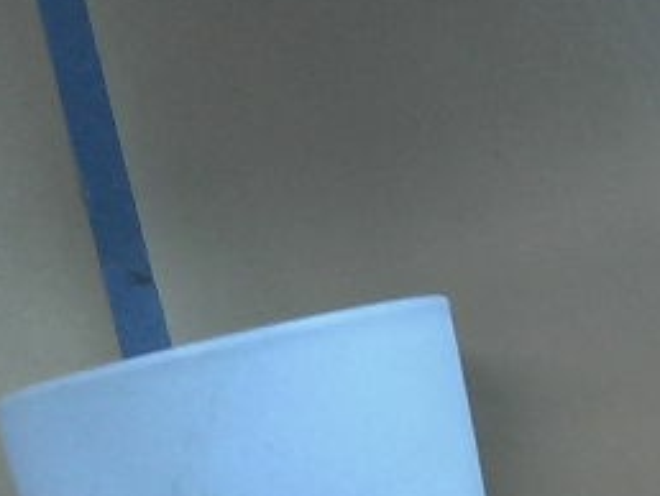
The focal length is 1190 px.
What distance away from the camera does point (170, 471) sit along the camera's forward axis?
0.556 feet

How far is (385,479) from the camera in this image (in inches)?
6.91

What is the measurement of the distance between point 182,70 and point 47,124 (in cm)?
3.0

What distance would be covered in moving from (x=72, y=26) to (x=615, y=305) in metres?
0.126

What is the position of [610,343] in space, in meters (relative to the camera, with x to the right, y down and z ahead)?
(0.058, 0.020, 0.244)

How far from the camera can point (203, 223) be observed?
0.245 meters

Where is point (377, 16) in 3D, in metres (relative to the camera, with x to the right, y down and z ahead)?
(0.010, -0.048, 0.253)

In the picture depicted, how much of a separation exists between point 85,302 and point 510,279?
0.087 meters

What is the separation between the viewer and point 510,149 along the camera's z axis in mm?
249

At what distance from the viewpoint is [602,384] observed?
0.793ft

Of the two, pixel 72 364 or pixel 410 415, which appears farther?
pixel 72 364

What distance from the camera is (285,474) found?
17.0 centimetres

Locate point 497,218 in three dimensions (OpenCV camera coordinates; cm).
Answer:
(3.5, -0.6, 24.7)

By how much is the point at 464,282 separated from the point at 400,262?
1.4 cm

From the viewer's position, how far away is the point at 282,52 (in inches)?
9.91

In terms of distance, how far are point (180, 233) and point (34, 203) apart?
0.099 feet

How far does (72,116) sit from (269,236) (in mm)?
48

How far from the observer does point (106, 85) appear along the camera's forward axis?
0.251 meters

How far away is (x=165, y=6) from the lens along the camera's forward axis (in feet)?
0.831
